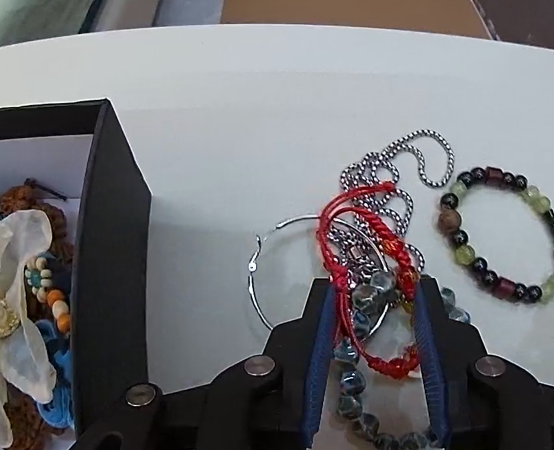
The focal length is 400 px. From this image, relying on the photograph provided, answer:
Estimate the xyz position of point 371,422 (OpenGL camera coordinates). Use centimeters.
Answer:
(2.9, -6.9, -12.3)

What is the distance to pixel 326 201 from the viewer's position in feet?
0.517

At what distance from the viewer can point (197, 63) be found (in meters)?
0.184

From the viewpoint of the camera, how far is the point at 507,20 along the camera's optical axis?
75.7cm

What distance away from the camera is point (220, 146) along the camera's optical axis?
16.6 cm

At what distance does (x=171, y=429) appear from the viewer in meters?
0.074

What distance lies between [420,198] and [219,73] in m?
0.111

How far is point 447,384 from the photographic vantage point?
0.074 m

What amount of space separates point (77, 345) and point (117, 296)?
0.031 metres

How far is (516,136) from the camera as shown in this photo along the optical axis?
0.563 ft

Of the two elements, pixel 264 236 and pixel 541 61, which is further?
pixel 541 61

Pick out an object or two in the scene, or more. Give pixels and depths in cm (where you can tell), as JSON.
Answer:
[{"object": "dark-and-green bead bracelet", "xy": [504, 236]}, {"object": "grey bead bracelet", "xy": [369, 417]}, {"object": "red cord bracelet", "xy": [356, 217]}, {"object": "bench", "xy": [253, 114], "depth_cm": 17.3}, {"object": "silver ball chain", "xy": [420, 159]}, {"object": "black box", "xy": [111, 230], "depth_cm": 10.8}]

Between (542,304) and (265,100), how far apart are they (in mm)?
154

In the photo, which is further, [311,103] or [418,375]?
[311,103]

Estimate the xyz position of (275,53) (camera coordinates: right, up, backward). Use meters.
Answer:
(-0.004, 0.086, -0.188)

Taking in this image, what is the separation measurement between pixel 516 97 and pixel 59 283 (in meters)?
0.229

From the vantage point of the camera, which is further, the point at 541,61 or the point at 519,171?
the point at 541,61

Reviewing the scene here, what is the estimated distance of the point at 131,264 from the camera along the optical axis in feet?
0.413
